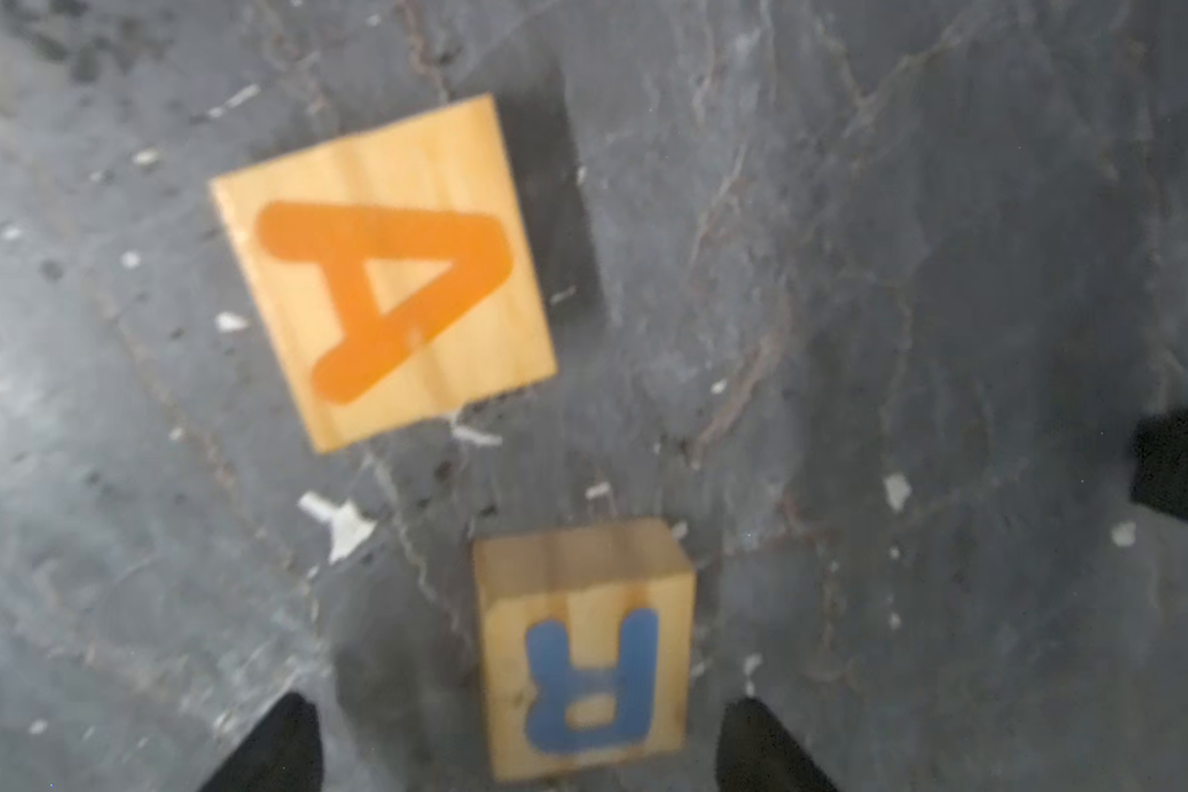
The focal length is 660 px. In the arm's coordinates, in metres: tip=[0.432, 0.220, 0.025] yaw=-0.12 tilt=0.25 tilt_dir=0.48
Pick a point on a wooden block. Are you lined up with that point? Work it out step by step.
Wooden block: at (379, 233)
Spot straight below the gripper: (534, 725)
Offset right in the picture ≈ -0.018 m
Offset up in the picture ≈ 0.066 m
Picture right, in the arm's axes = (cos(yaw), sin(yaw)) = (cos(-0.12), sin(-0.12)) = (0.993, -0.120)
Picture up, in the arm's axes = (-sin(yaw), cos(yaw)) = (0.120, 0.993)
Move = offset right · picture right + offset up · picture up = -0.018 · (0.993, -0.120) + 0.066 · (0.120, 0.993) = (-0.010, 0.068) m
Target = tip + move = (0.432, 0.220) + (-0.010, 0.068) = (0.422, 0.288) m
Length of the move = √((-0.010)² + 0.068²) = 0.069 m
Lined up (within 0.02 m)? 0.069 ≥ 0.02, so no
